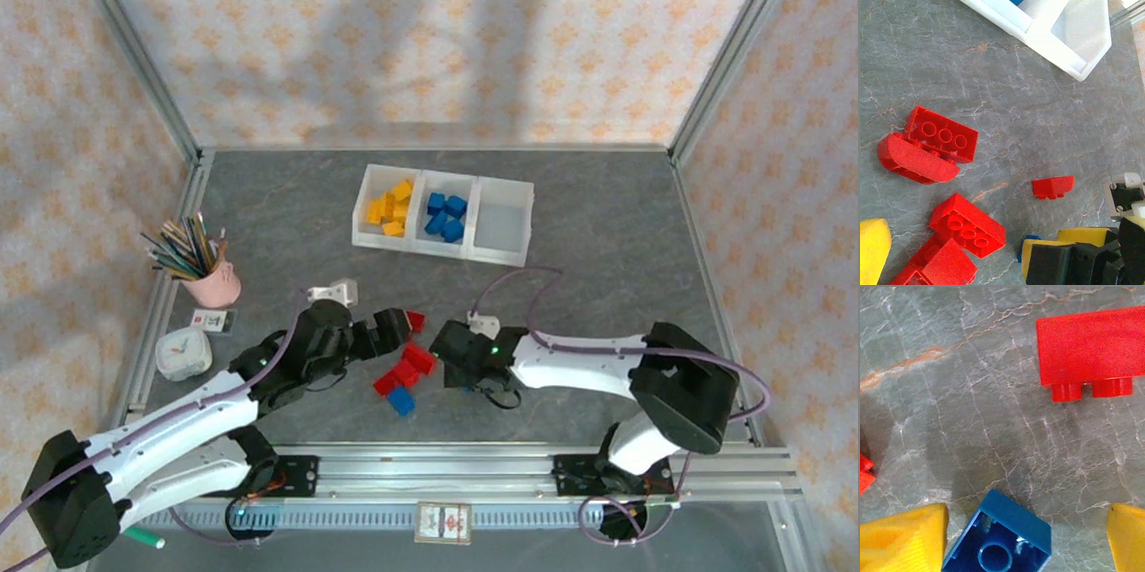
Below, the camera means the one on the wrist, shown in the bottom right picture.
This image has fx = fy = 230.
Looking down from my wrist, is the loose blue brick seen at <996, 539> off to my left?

Yes

